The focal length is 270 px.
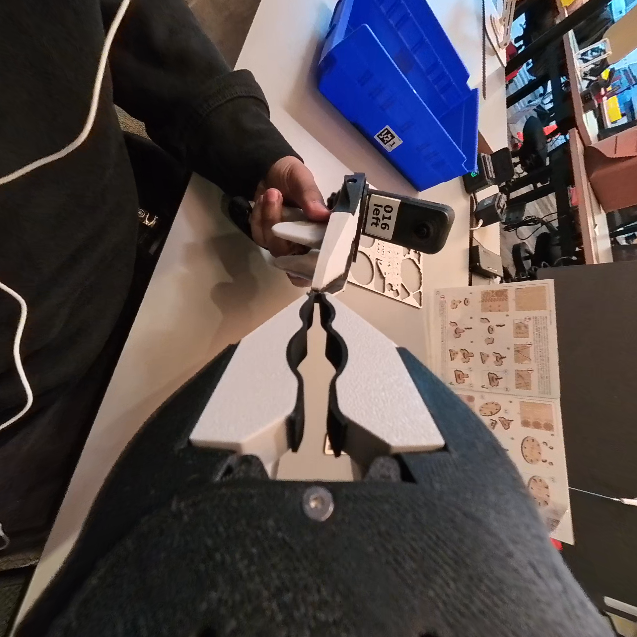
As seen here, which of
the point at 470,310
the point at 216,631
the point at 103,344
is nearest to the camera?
the point at 216,631

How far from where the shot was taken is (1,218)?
137 millimetres

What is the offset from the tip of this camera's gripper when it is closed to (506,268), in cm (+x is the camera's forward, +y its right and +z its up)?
(232.4, 174.2, 45.1)

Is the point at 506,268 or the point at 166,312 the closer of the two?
the point at 166,312

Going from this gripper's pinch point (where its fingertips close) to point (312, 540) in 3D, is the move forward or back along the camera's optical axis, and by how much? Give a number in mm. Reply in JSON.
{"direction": "back", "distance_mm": 108}

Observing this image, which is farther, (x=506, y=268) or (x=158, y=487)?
(x=506, y=268)

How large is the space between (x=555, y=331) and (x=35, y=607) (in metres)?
0.52

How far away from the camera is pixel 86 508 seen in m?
0.19

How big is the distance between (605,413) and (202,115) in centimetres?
60.0

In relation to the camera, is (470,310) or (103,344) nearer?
(103,344)

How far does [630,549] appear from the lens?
12.93 inches

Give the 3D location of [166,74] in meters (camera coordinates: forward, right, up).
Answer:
(0.228, -0.130, 0.208)

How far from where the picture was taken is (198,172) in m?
0.27

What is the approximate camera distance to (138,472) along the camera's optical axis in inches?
2.28

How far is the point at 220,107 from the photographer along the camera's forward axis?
23.6 centimetres

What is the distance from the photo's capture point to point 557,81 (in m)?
1.96

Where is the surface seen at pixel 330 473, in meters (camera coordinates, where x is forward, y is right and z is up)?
(0.324, 0.015, -0.188)

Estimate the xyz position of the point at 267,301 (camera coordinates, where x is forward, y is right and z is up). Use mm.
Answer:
(305, -58, 20)

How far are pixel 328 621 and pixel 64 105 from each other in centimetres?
24.7

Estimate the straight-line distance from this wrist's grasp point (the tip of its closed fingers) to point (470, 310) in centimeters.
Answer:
40.1

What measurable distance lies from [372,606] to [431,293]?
0.53m

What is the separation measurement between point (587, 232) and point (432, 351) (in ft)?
5.71

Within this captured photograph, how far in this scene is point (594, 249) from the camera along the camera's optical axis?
1.49 metres

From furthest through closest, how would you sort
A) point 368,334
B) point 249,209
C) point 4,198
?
point 249,209
point 4,198
point 368,334

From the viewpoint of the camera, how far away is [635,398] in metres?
0.36

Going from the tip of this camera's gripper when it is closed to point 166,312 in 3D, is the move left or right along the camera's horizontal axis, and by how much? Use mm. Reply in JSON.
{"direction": "left", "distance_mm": 138}

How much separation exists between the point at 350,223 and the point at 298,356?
0.11 metres
